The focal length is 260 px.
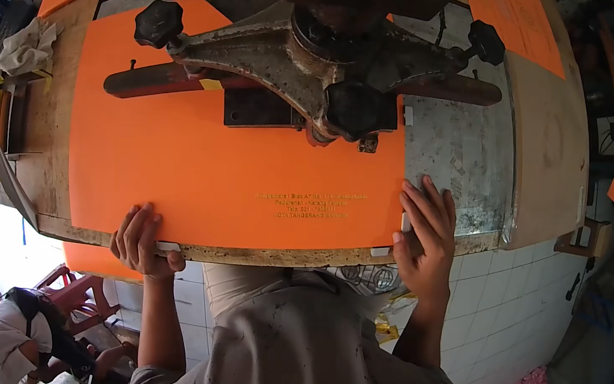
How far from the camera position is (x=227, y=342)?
0.959 feet

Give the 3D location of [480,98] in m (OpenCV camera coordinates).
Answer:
(0.226, -0.112, 0.261)

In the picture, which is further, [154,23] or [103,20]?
[103,20]

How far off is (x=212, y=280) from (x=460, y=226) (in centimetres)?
52.6

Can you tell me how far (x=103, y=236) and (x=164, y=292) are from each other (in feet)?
0.435

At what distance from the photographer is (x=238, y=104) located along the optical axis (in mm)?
265

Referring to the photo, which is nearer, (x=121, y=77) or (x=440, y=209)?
(x=121, y=77)

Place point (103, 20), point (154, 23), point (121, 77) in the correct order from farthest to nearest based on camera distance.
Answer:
point (103, 20), point (121, 77), point (154, 23)

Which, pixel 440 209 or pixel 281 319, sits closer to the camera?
pixel 440 209

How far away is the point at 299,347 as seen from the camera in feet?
0.908

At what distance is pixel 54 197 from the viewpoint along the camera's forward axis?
284mm

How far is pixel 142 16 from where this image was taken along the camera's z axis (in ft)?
0.364

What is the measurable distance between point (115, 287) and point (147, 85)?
1524mm

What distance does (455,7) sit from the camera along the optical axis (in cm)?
31.9

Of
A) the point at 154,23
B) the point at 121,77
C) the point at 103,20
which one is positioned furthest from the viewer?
the point at 103,20

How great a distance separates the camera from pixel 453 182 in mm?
344

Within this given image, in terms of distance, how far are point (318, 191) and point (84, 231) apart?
14.59 inches

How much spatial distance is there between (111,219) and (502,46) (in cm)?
49.7

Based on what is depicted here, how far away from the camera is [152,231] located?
0.960 ft

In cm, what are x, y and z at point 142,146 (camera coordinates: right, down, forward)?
(-21.7, -5.8, 29.0)

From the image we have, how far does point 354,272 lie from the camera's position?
0.581 m

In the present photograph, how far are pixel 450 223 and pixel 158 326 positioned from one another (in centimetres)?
48.5

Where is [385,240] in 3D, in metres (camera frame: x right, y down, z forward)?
(0.108, 0.066, 0.340)
